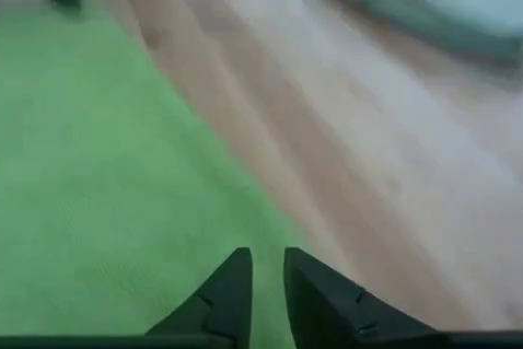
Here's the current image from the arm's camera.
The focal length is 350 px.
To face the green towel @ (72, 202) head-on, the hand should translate 3 inches left and 0 inches up.
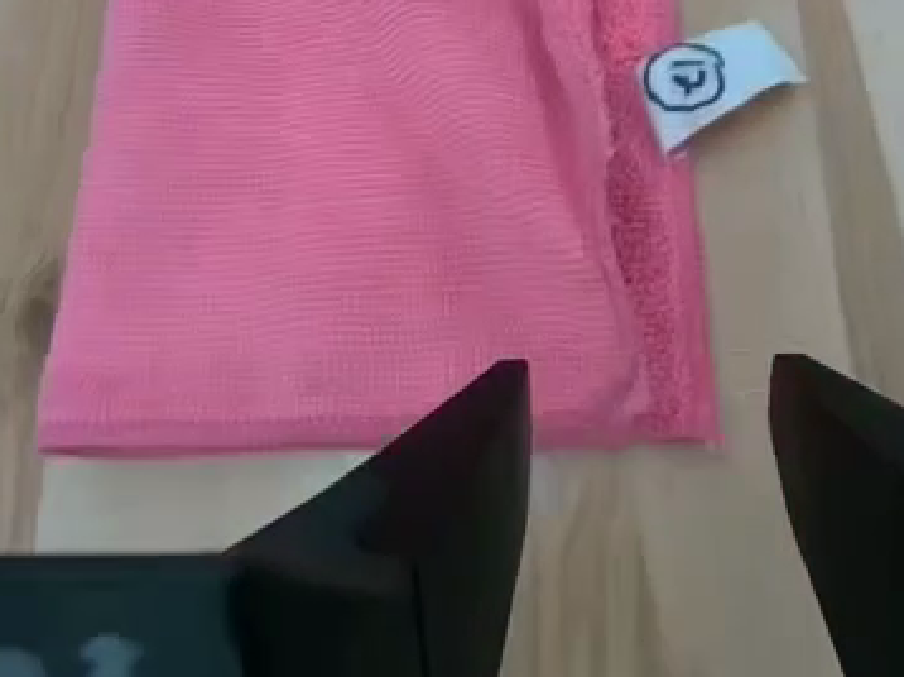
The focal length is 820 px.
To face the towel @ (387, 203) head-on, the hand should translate 2 inches left and 0 inches up.
